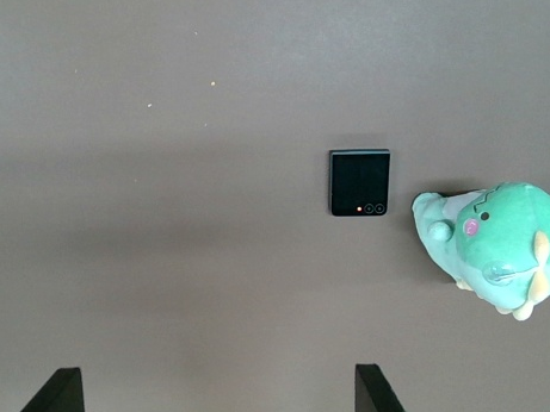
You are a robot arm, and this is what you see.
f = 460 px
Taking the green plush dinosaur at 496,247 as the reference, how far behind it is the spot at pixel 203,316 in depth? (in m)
0.201 metres
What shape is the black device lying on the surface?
Nearly square
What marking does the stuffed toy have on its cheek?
It has a round pink patch on its cheek.
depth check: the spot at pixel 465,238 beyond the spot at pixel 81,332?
nope
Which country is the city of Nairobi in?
Kenya
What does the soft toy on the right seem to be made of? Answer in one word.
Fabric
